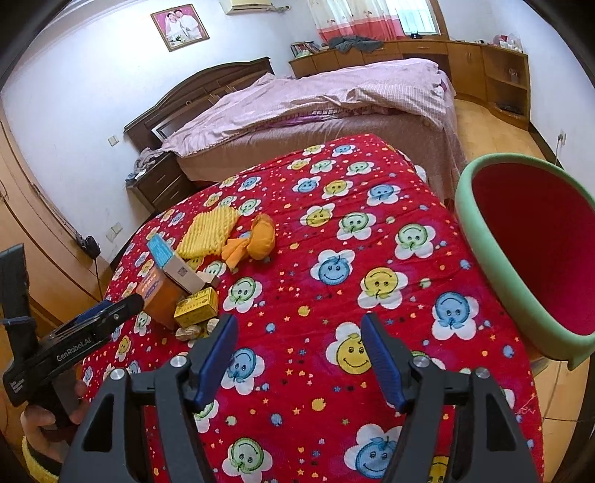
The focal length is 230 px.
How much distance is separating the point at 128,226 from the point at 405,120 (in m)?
2.19

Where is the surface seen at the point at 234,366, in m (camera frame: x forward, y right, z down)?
(0.160, -0.050, 0.085)

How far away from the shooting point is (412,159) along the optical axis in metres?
0.67

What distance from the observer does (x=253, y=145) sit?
1040 mm

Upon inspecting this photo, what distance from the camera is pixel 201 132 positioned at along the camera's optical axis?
4.768ft

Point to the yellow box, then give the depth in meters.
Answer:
[196,307], 0.186 meters

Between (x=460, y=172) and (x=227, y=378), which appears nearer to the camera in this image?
(x=227, y=378)

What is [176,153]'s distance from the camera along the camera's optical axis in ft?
4.88

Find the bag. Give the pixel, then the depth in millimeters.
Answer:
[257, 240], 210 millimeters

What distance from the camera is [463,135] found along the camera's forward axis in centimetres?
122.1

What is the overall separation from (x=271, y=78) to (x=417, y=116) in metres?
2.47

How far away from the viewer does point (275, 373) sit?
147 mm

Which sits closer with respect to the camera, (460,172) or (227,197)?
(227,197)

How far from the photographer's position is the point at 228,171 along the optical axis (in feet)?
4.34

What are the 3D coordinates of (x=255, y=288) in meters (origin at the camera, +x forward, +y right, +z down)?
(0.206, -0.039, 0.028)

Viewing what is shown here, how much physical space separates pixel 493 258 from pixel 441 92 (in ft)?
3.25

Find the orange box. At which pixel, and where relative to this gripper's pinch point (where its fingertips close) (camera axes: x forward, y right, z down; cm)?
(160,294), offset (6.0, -13.4, -0.2)

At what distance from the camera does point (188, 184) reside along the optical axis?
1.72m

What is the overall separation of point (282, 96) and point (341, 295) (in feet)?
5.50

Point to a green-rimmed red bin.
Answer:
[521,260]

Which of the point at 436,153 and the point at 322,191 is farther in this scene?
the point at 436,153
